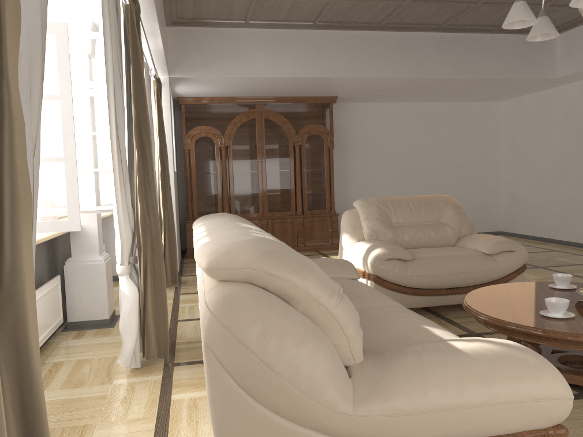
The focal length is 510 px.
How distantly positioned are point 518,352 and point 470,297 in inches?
54.5

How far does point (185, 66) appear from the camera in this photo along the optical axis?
5841 millimetres

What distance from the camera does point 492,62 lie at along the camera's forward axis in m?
6.58

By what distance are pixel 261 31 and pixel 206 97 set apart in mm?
1609

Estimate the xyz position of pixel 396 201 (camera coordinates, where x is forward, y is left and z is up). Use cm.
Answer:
(452, -93, 15)

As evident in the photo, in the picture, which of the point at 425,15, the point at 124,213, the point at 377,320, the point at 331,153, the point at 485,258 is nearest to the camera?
the point at 377,320

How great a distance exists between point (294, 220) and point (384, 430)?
6.33m

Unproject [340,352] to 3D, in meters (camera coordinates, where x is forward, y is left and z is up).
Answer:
(1.46, -0.14, -0.38)

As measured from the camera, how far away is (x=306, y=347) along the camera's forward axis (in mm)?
1322

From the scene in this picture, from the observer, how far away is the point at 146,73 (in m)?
4.69

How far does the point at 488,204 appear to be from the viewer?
8907 millimetres

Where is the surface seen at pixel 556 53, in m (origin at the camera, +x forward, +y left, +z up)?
(6.75, -3.49, 2.17)

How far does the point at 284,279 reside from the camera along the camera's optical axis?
141cm

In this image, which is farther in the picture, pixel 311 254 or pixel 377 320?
pixel 311 254

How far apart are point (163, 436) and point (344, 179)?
654 centimetres

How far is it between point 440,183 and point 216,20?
477 centimetres

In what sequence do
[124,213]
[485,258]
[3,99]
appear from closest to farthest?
1. [3,99]
2. [124,213]
3. [485,258]

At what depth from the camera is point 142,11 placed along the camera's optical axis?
3615mm

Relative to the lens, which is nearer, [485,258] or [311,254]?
[485,258]

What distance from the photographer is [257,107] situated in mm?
7457

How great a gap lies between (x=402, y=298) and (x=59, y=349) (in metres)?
2.44

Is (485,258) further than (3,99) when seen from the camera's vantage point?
Yes

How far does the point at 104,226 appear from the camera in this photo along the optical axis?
5.78 metres
